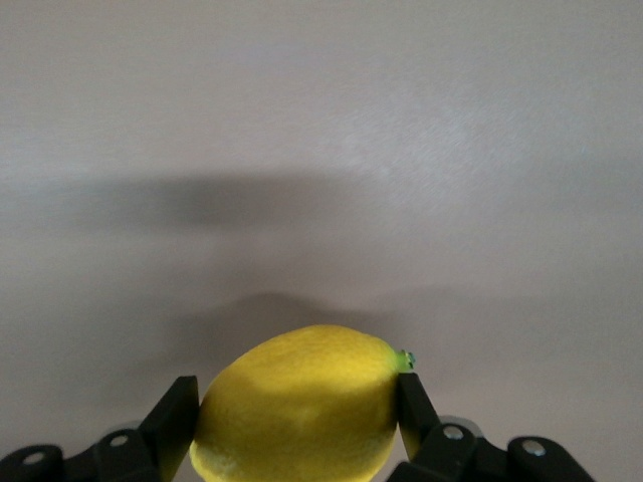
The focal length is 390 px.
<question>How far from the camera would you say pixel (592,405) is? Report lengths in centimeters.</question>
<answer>Around 23.8 cm.</answer>
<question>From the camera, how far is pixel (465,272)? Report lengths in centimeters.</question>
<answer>Around 22.5 cm.</answer>
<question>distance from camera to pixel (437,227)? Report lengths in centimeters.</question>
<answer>Around 22.1 cm.</answer>
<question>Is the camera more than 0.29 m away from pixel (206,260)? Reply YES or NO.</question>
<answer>NO.</answer>
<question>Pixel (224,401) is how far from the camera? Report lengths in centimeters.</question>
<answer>Around 13.0 cm.</answer>
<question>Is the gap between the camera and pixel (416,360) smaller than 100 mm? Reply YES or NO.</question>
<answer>NO.</answer>
